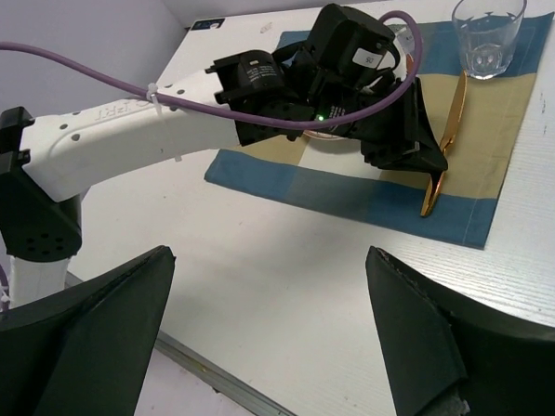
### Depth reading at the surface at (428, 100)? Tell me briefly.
About 53.7 cm.

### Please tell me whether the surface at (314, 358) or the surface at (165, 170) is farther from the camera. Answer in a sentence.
That would be the surface at (165, 170).

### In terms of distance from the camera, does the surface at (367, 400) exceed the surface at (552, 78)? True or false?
False.

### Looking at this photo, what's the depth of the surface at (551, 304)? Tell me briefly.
Estimated at 36.1 cm.

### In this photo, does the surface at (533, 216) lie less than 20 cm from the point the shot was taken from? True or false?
False.

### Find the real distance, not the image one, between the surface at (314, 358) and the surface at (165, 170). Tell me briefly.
48.4 cm

